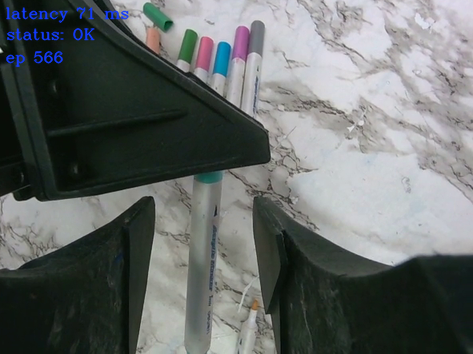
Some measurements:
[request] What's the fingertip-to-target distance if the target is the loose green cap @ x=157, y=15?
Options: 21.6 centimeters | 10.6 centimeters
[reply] 21.6 centimeters
